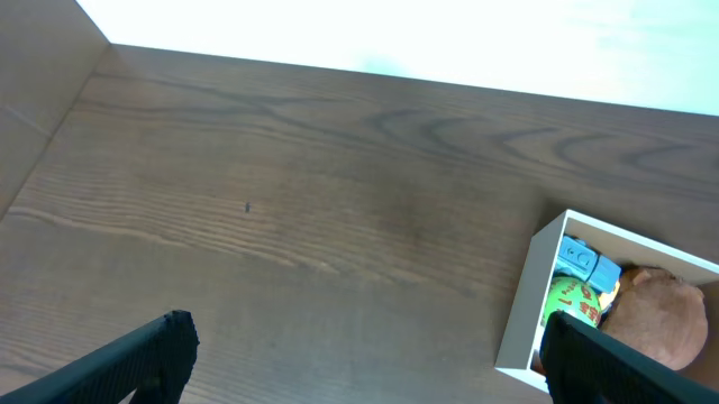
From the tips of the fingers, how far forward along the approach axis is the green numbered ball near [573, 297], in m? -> 0.233 meters from the fingertips.
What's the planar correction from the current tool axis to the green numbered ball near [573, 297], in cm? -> It's 22.6 centimeters right and 19.0 centimeters down in the gripper's frame.
